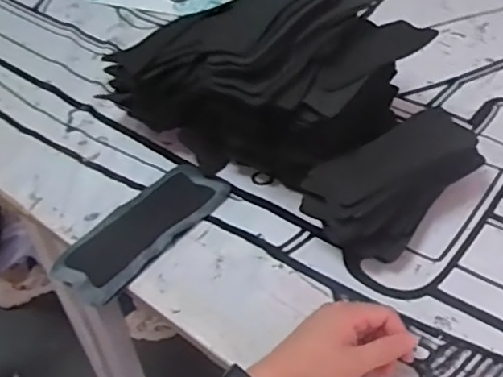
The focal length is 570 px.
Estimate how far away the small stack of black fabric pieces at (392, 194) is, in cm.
66.3
